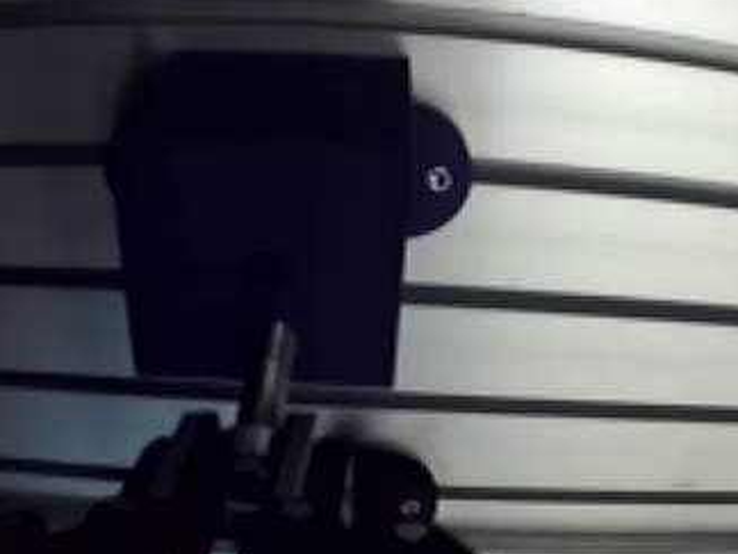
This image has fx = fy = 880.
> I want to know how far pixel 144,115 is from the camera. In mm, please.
221 mm.
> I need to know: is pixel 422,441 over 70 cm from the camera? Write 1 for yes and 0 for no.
0
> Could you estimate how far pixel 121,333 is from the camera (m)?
Estimated at 0.323 m.
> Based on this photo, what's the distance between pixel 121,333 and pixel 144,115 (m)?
About 0.125 m, straight-line.
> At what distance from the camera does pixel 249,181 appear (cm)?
Roughly 21.2 cm.
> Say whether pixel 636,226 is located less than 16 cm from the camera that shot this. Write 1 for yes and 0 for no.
0
